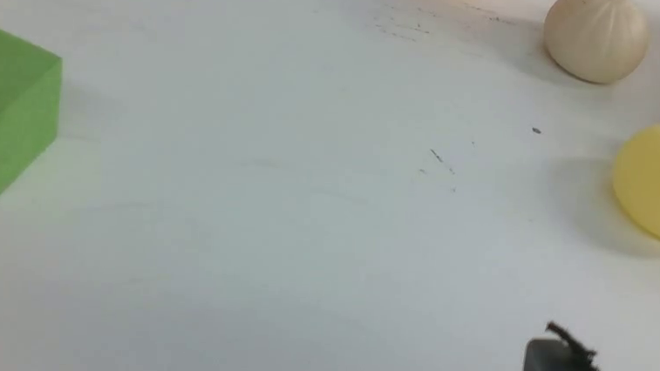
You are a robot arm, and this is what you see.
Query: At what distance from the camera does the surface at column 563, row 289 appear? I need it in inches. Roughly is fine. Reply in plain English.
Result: Seen from the camera, the surface at column 563, row 289 lies at a depth of 11in.
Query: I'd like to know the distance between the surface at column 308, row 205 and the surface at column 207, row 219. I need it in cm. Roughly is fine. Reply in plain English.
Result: The segment joining the surface at column 308, row 205 and the surface at column 207, row 219 has a length of 4cm.
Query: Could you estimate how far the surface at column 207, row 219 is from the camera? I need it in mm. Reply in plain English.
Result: The estimated depth of the surface at column 207, row 219 from the camera is 263mm.
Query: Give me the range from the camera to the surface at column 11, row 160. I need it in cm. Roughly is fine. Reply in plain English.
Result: The distance between the lens and the surface at column 11, row 160 is 24cm.
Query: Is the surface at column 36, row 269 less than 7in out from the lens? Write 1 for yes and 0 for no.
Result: 0
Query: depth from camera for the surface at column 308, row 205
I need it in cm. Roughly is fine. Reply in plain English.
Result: The camera sees the surface at column 308, row 205 at a depth of 28cm.
